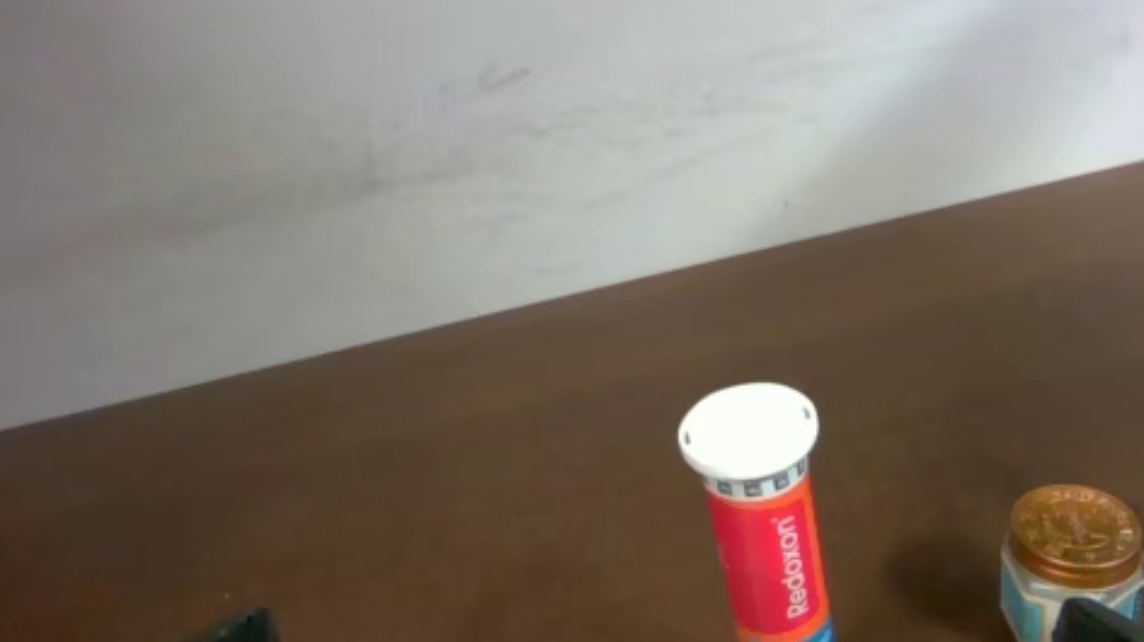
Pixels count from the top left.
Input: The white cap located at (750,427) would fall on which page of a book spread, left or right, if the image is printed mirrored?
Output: left
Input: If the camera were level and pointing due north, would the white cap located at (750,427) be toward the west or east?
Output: east
